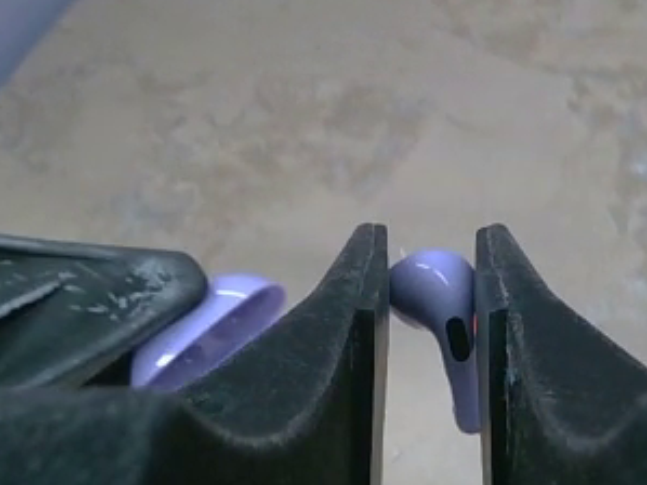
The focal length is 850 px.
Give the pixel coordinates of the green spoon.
Not in view
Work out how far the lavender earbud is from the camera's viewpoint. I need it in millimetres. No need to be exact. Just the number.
146
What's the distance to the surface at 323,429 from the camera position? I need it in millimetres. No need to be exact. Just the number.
69
